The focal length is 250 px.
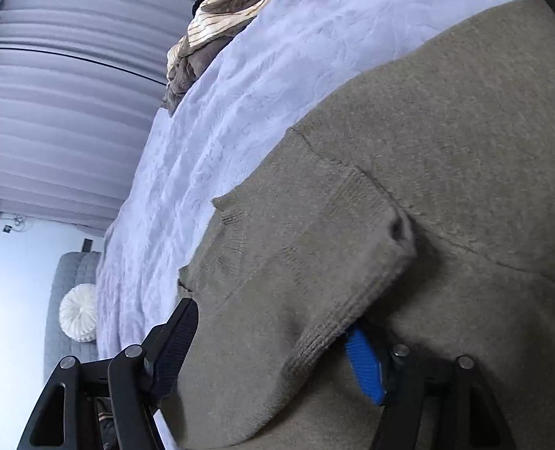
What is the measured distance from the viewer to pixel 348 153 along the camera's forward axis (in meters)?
0.141

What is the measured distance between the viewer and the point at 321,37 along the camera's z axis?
0.173 metres

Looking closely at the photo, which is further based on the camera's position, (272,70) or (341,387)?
(272,70)

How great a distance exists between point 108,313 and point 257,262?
1.137m

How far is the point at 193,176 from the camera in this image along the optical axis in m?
0.322

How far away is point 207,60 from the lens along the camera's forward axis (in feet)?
1.372

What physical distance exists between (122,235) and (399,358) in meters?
1.478

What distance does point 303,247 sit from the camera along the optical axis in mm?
152

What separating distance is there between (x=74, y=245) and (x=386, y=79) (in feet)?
8.106

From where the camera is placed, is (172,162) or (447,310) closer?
(447,310)

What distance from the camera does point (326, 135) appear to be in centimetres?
15.8

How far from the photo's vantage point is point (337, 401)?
10.2 cm

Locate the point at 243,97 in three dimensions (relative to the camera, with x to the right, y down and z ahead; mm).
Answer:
(-37, -145, 248)

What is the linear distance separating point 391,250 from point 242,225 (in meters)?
0.146

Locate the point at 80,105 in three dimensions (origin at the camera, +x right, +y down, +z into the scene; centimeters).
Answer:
(-134.5, -86.3, 113.5)

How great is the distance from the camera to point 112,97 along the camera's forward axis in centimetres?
122.7

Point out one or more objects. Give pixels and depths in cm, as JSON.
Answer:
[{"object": "sleeve", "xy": [332, 270], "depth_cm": 12.8}, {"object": "round white cushion", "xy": [78, 312], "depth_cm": 100.1}]

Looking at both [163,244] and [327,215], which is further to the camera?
[163,244]
